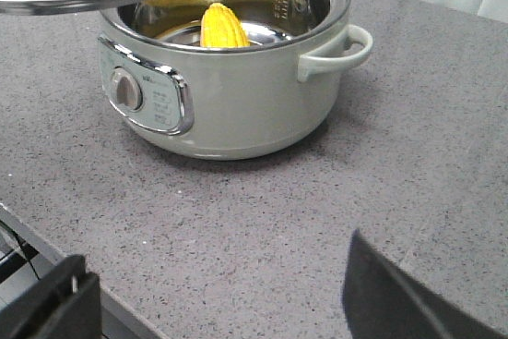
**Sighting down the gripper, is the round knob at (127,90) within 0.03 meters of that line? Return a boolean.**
False

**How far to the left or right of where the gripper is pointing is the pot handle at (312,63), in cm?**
It's 7.7 centimeters right.

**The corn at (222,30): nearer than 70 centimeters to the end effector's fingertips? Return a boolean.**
True

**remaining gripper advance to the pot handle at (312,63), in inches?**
Roughly 10.7 inches.

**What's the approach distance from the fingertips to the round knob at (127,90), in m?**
Still 0.293 meters.

